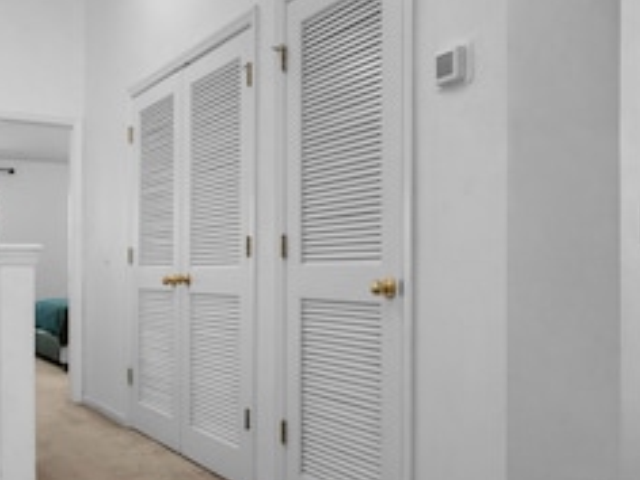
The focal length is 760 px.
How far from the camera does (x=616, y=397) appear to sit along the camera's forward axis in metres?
1.94

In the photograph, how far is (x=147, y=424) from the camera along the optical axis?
423cm

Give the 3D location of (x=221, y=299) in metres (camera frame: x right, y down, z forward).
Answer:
(-0.48, 0.29, 3.52)

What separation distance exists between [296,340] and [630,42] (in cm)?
154

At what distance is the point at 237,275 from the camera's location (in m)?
3.37

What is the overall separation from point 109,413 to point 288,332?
2272 mm

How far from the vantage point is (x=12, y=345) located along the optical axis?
2623 mm

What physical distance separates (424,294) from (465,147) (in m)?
0.45

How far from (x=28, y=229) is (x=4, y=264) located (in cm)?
887

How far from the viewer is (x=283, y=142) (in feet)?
10.0

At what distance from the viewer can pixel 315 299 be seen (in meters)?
2.83

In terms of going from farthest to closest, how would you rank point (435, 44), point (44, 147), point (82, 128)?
point (44, 147), point (82, 128), point (435, 44)

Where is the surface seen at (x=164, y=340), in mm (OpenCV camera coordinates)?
(-874, 558, 4082)

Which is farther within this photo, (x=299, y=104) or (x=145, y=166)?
(x=145, y=166)

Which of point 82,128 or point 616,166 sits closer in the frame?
point 616,166

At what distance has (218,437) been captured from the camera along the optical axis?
11.4ft

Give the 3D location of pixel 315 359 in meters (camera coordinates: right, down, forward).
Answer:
(-0.03, 0.45, 2.82)

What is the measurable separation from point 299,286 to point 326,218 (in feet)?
1.00

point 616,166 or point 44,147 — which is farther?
point 44,147

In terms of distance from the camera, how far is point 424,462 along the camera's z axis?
2.30 m

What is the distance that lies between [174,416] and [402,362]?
192 centimetres

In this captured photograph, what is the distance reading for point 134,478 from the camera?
3378 millimetres

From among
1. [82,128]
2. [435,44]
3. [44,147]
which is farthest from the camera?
[44,147]
